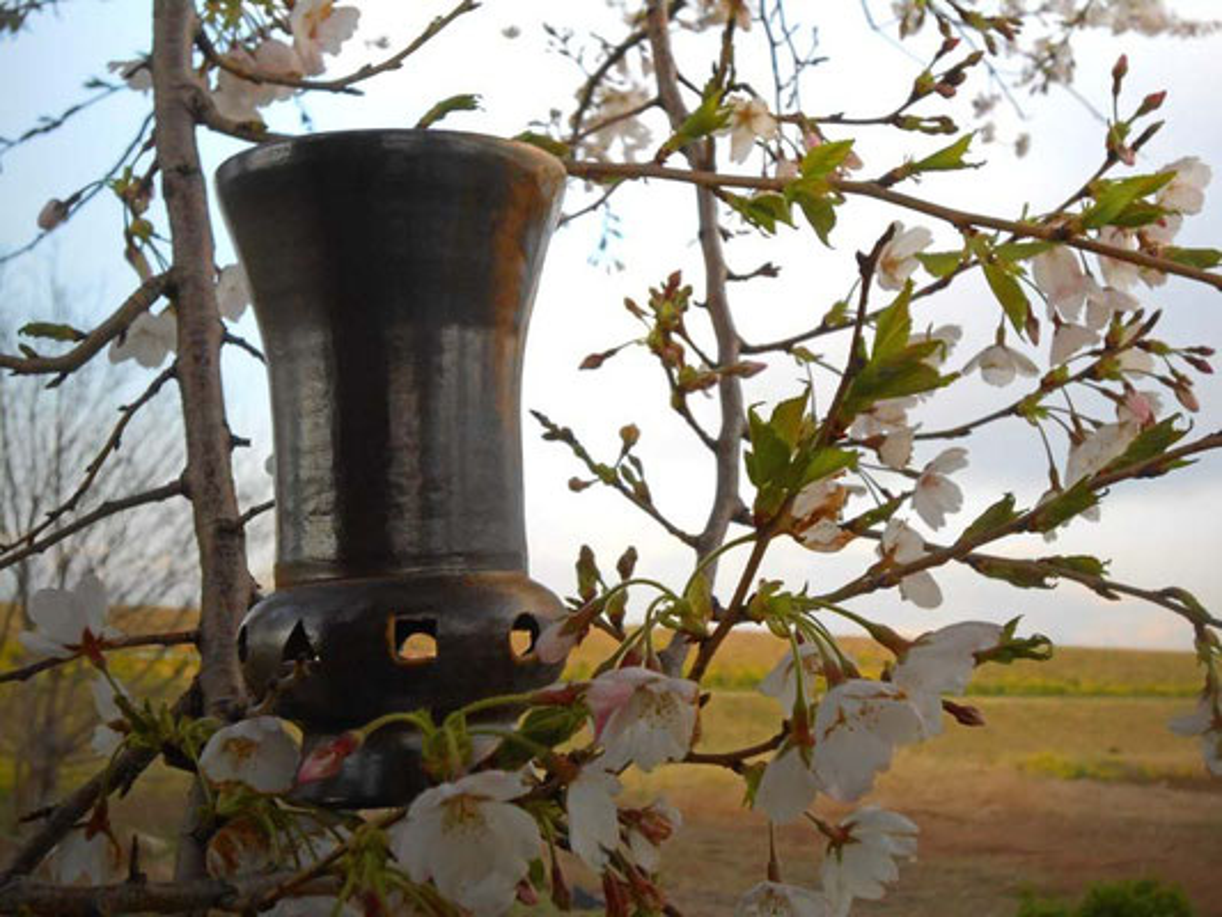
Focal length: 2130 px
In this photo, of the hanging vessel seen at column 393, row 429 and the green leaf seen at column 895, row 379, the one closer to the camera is the green leaf.
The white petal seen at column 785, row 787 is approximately 12 mm in width.
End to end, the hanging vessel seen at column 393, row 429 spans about 170 mm.
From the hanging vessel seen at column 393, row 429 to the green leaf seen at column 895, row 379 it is 155 mm.
